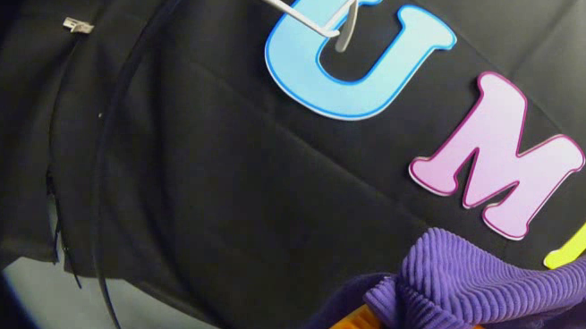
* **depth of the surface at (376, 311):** 0.10 m.
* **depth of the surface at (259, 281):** 0.70 m.
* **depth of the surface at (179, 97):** 0.62 m.
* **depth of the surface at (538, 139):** 0.42 m.
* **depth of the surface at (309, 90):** 0.53 m.
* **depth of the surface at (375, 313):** 0.10 m.
